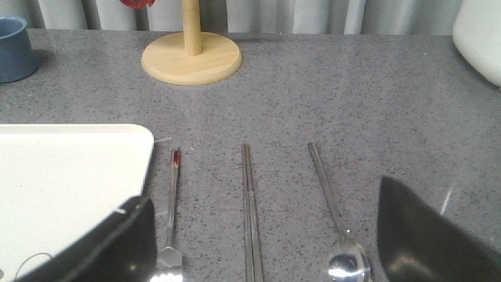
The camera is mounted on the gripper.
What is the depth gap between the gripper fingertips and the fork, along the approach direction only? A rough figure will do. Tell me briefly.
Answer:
Estimated 16 cm.
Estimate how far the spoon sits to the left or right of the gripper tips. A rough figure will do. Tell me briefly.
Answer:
7 cm right, more or less.
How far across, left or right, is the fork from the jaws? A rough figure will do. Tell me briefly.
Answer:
8 cm left to line up with the fork.
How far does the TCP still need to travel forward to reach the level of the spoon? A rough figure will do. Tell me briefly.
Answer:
The spoon: 18 cm.
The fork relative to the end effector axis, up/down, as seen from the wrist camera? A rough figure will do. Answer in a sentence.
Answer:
I'd say 17 cm down.
